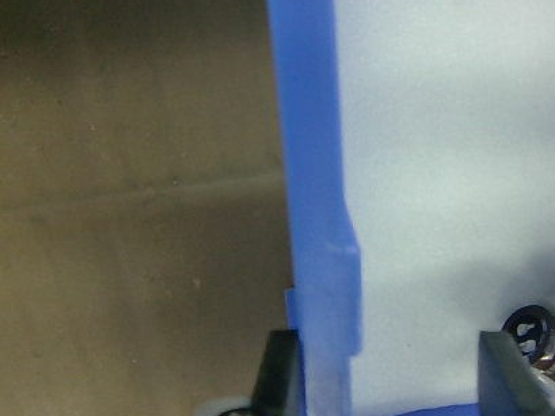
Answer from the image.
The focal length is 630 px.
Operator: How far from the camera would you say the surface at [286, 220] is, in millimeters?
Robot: 284 mm
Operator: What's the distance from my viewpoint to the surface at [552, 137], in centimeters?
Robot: 26.2 cm
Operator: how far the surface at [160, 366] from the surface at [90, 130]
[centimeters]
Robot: 12.4 cm
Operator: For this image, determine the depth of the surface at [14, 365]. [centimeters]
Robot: 31.2 cm
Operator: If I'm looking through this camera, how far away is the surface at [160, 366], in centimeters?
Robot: 31.7 cm
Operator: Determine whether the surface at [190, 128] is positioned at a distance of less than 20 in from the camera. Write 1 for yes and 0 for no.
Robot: 1
